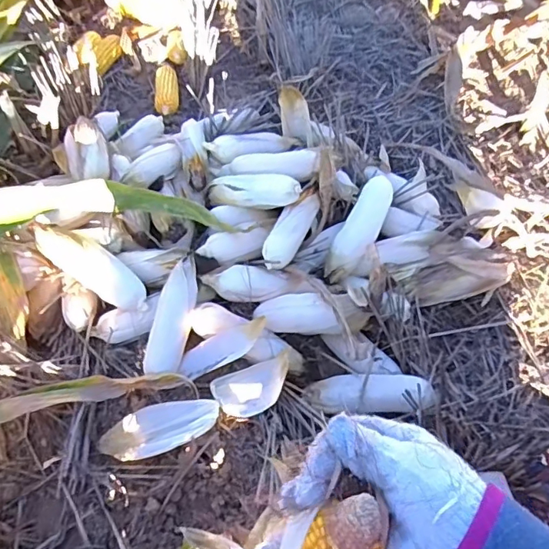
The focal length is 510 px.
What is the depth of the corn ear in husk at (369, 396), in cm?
80.8
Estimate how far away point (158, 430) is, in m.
0.76
